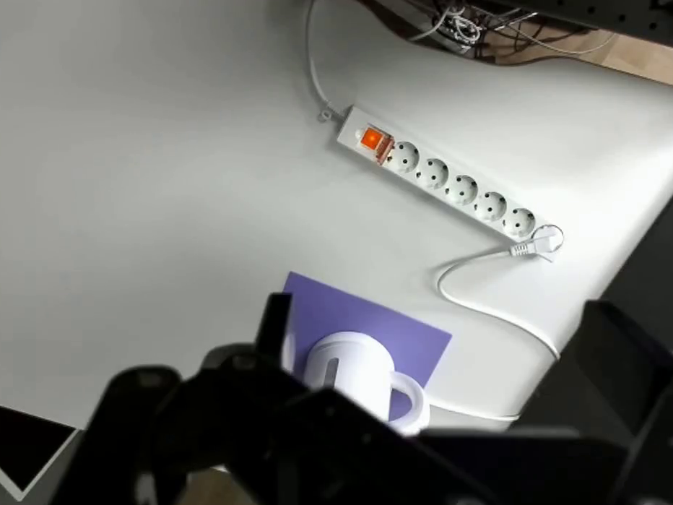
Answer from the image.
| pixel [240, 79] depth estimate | 27 in. |
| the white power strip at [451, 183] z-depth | 27 in. |
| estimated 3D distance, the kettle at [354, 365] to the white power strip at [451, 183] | 11 in. |
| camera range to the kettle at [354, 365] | 29 in. |
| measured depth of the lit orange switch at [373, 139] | 26 in. |
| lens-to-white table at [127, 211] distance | 31 in. |
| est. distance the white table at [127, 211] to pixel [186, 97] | 8 in. |
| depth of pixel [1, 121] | 29 in. |
